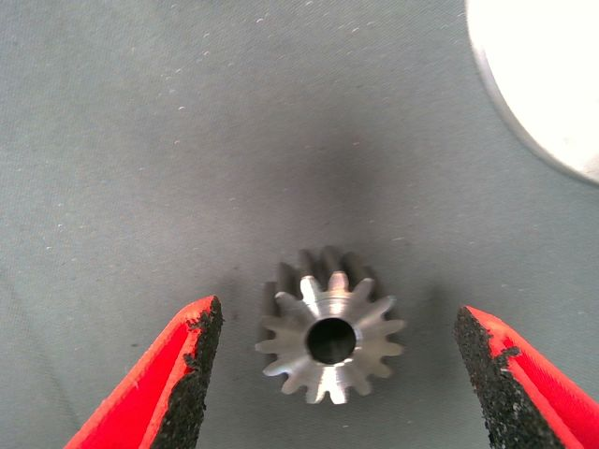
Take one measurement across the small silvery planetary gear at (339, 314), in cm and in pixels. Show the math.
Physical span ≈ 4.5 cm
Edge pixels: (309, 403), (357, 262)
Apparent span = sqrt((357 - 309)^2 + (403 - 262)^2) = 149 px
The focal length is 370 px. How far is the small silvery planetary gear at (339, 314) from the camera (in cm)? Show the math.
Depth = focal length * physical span / apparent span = 370 * 4.5 / 149 = 11.2 cm
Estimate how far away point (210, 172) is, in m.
0.110
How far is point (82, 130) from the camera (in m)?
0.105
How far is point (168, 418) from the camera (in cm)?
6.3
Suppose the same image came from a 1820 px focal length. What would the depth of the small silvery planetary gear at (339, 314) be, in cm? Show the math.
Depth = focal length * physical span / apparent span = 1820 * 4.5 / 149 = 55.0 cm
